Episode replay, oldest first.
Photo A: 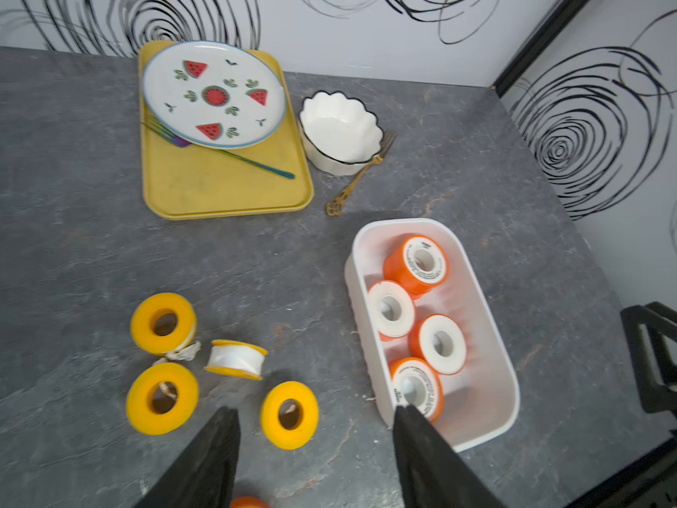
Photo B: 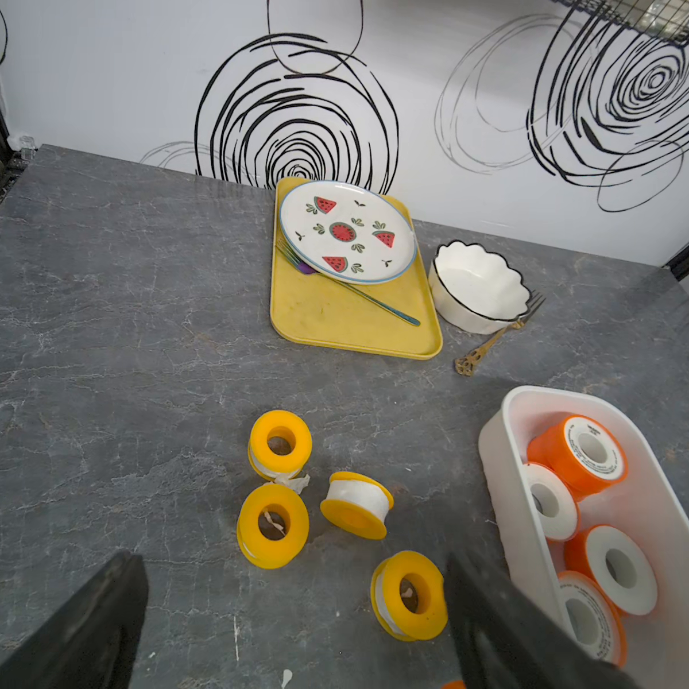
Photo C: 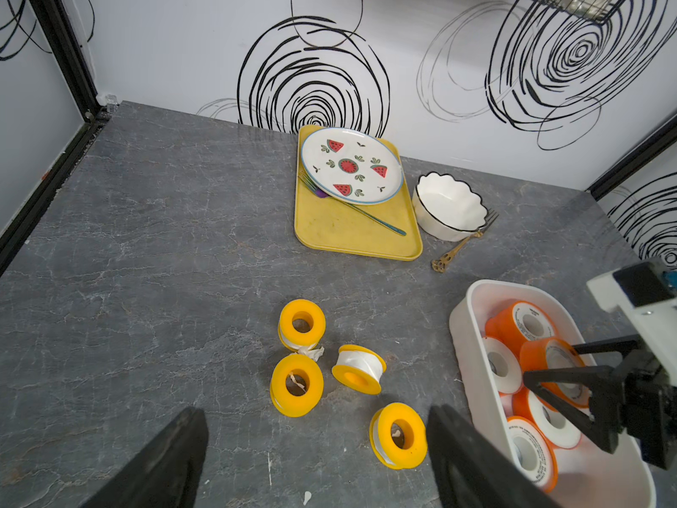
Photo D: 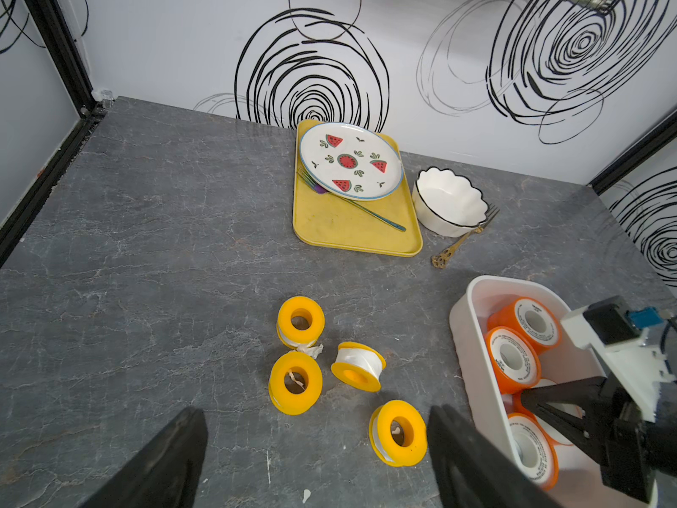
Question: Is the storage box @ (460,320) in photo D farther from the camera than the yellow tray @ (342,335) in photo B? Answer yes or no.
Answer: No.

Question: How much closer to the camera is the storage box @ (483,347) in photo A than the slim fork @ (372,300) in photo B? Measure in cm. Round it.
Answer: 15 cm.

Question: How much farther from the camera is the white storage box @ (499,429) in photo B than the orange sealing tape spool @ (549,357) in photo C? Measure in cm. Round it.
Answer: 5 cm.

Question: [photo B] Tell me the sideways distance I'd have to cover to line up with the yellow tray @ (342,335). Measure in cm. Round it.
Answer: 6 cm right.

